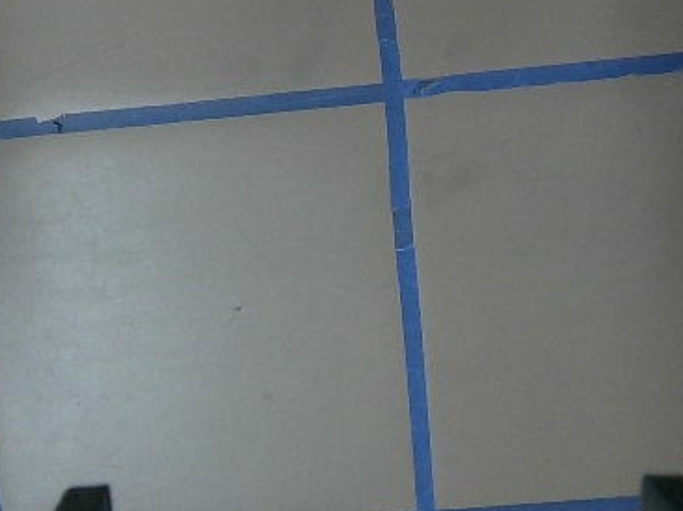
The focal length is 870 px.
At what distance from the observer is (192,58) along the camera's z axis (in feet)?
1.48

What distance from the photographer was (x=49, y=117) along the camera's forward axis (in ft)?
1.50

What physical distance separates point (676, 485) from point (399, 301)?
333 millimetres

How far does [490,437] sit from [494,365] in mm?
41

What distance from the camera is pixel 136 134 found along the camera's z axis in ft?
1.50

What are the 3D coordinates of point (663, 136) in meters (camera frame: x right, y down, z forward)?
(0.168, -0.063, 0.456)

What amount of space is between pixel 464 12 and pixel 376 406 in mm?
218

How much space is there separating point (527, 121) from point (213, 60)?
16.9 cm

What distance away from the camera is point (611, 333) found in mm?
478

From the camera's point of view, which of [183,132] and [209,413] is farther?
[209,413]

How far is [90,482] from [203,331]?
111 mm

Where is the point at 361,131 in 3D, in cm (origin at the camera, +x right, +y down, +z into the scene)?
(1.1, -6.6, 45.7)

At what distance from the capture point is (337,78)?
451 millimetres

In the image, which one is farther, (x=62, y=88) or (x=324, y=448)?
(x=324, y=448)

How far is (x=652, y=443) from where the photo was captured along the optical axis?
490mm

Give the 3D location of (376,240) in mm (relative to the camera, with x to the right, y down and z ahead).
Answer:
(19, -8, 469)

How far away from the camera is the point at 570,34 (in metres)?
0.45

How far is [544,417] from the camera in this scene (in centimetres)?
48.8

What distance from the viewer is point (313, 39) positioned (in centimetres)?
44.7

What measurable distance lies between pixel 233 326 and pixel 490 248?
14.6 centimetres

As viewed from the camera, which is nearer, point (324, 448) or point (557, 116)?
point (557, 116)
